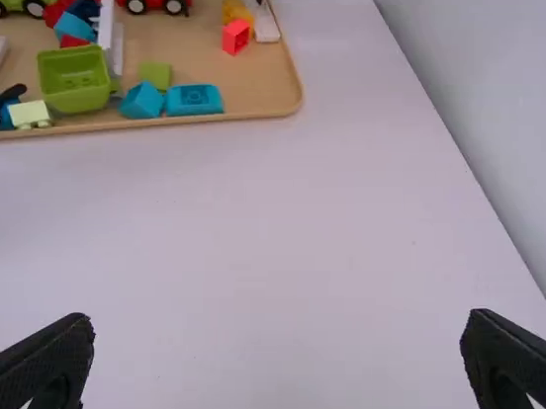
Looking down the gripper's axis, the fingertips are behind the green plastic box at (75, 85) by 34.7 cm.
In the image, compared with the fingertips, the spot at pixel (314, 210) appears higher.
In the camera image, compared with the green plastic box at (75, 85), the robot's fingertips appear lower.
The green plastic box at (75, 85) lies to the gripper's left.
